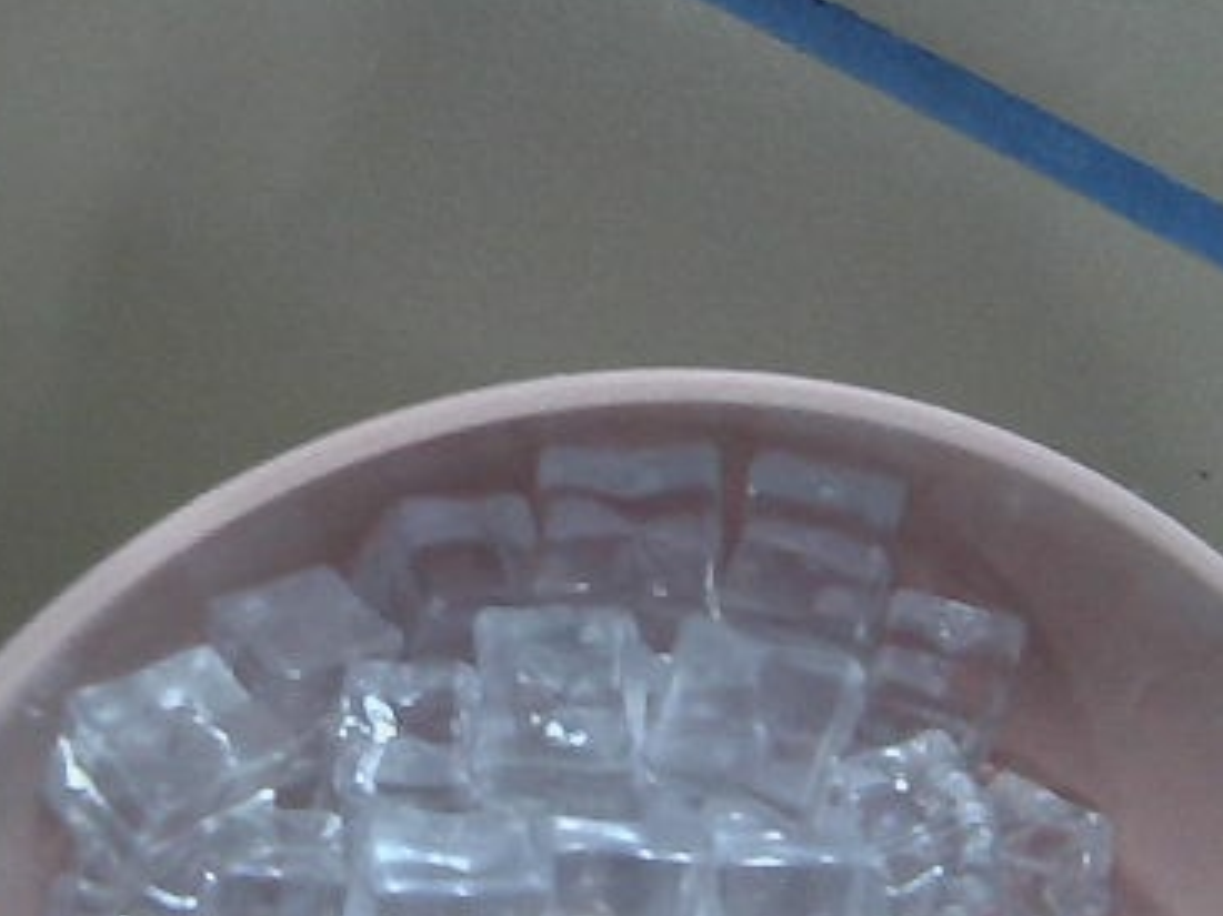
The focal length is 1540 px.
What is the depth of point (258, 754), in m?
0.217
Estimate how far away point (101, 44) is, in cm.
26.1
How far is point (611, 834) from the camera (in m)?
0.207
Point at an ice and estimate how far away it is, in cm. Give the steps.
Pixel: (754, 714)
Endpoints: (736, 792), (773, 640)
Size in pixels = sqrt((773 - 736)^2 + (792 - 640)^2) = 156 px
Physical size: about 2.1 cm
Depth = focal length * physical size / size in pixels = 1540 * 2.1 / 156 = 20.7 cm
